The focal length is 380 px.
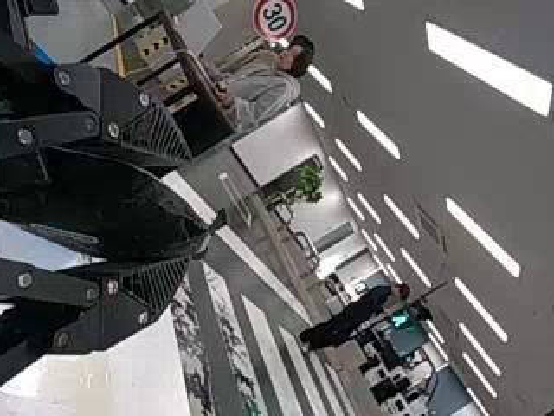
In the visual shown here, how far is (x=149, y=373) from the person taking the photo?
0.539 metres

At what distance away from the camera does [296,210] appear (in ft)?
26.744

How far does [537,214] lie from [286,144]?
17.286ft

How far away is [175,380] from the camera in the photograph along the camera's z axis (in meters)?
0.583

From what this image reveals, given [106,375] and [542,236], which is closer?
[106,375]

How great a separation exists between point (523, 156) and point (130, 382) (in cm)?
328.2

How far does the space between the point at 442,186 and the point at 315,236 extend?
150.55 inches

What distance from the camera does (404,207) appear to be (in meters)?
6.793

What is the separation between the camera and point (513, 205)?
341.8cm

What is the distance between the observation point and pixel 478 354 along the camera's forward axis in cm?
724.9

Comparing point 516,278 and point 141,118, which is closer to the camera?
point 141,118

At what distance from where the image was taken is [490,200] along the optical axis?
378.2 centimetres

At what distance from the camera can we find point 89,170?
177 millimetres

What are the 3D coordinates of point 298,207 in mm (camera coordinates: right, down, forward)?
(483, -21, 8142)

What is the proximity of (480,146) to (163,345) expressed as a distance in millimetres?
3616

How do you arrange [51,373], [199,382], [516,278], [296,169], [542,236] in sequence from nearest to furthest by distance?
[51,373] < [199,382] < [542,236] < [516,278] < [296,169]

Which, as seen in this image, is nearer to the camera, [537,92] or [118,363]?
[118,363]

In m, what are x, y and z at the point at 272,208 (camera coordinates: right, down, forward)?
(-0.072, 0.016, 7.861)

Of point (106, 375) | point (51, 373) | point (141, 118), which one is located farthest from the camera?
point (106, 375)

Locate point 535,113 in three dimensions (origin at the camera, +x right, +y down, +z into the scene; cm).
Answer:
(183.2, -67.1, 249.0)

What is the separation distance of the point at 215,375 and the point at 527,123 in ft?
9.260

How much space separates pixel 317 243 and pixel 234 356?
5.555 m

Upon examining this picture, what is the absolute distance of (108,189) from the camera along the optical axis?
0.183 m
